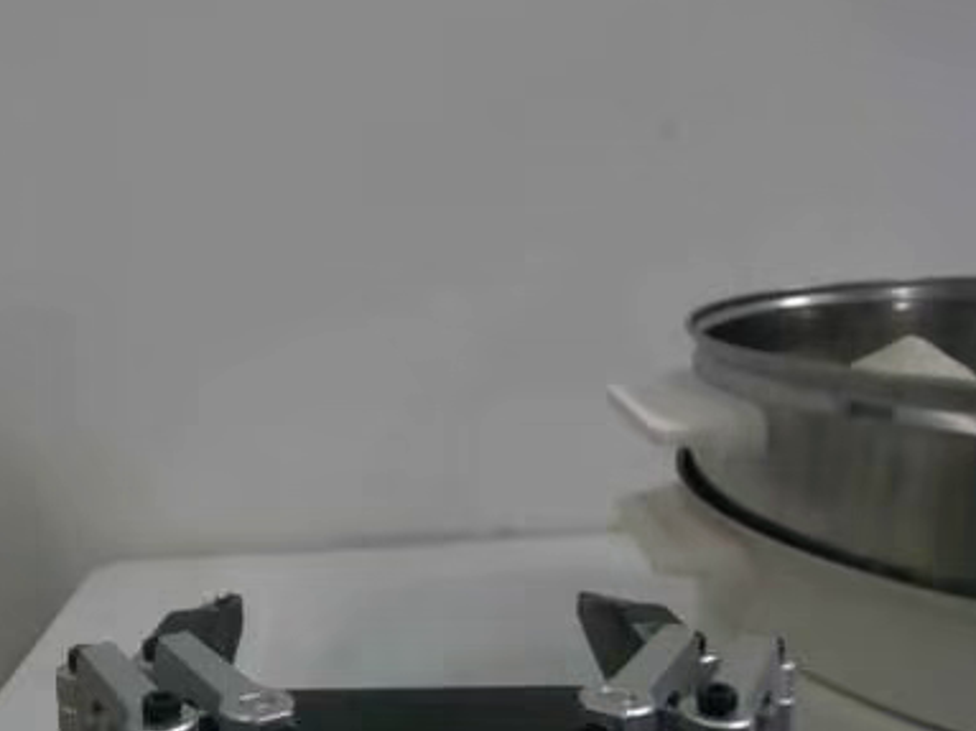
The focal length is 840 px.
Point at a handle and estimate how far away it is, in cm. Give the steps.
Location: (681, 413)
Edges: (611, 405), (761, 415)
Size in the image = sqrt((761 - 611)^2 + (415 - 405)^2) = 150 px
Actual size: about 6.5 cm
Depth = focal length * actual size / size in the image = 840 * 6.5 / 150 = 36.4 cm
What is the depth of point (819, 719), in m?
0.324
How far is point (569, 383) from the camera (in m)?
0.690
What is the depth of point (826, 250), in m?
0.659
